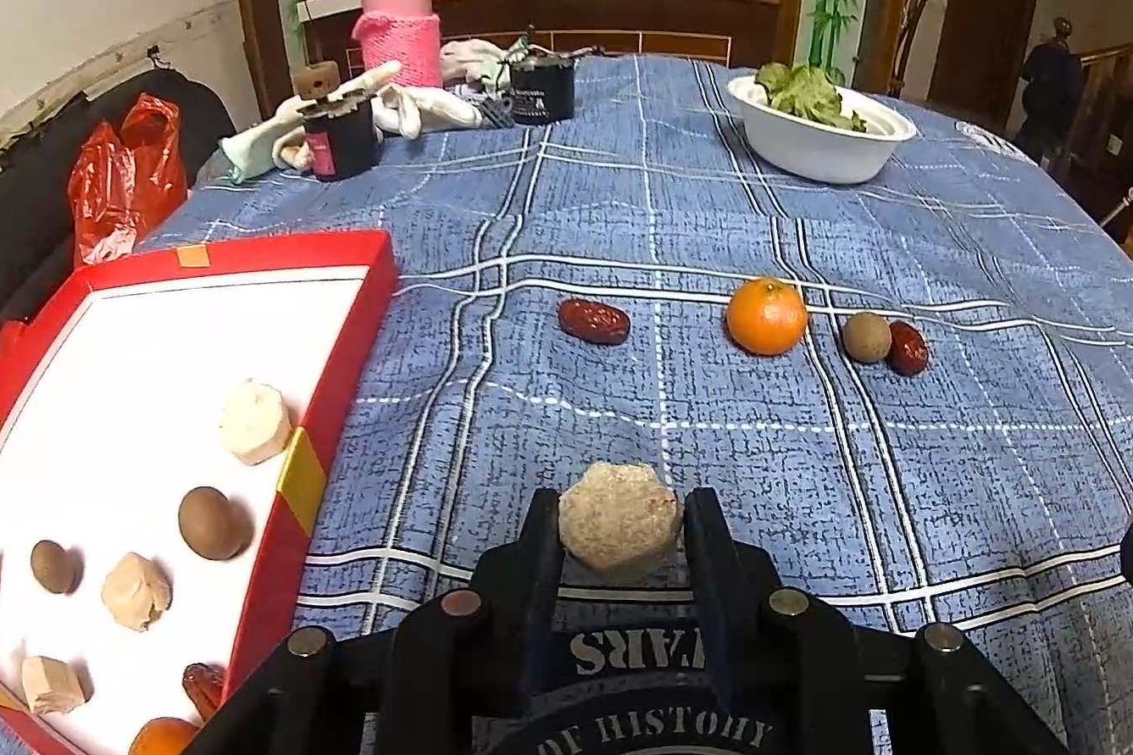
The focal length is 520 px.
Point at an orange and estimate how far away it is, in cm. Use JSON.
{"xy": [768, 318], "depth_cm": 20.3}
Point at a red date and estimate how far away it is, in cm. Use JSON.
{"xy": [589, 321], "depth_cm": 20.9}
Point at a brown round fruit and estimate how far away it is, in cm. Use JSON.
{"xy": [213, 524], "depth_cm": 12.2}
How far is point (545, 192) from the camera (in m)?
0.30
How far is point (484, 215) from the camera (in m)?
0.29
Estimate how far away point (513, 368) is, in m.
0.20
